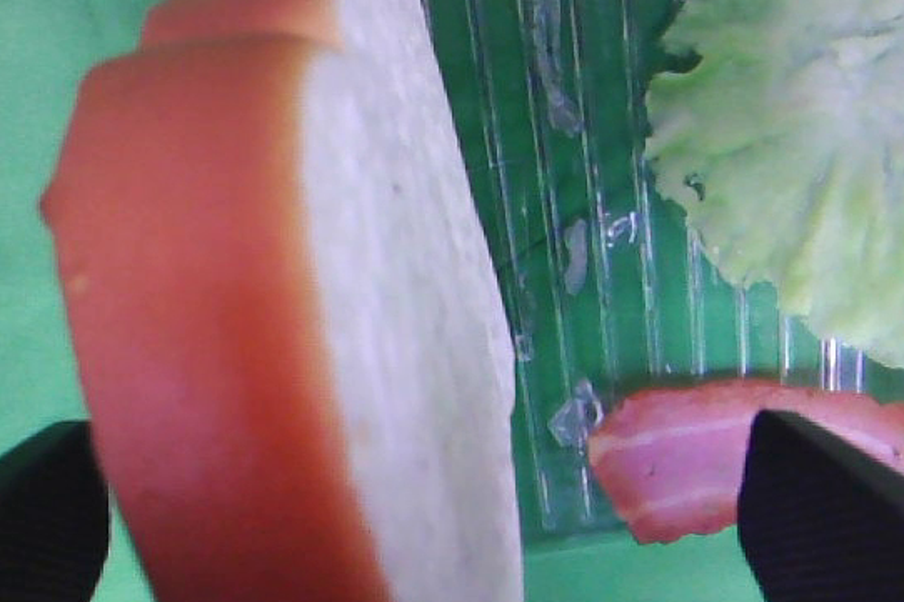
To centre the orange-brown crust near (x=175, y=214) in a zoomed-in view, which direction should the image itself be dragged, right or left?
right
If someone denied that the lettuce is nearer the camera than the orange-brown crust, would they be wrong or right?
right
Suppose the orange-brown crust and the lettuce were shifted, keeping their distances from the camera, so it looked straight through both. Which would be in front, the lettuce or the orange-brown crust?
the orange-brown crust
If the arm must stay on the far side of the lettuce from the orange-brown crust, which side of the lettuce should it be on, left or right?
right
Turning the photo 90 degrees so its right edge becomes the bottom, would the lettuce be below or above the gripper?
below
